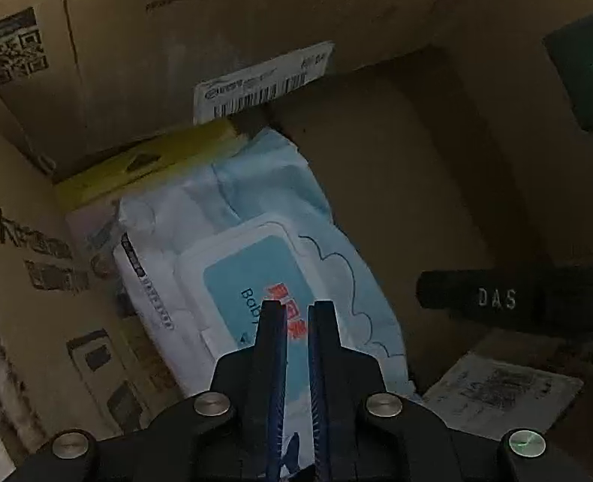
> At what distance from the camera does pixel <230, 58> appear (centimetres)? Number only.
18.1
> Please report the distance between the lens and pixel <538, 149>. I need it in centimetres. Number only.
26.0
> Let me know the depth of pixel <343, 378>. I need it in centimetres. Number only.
9.3
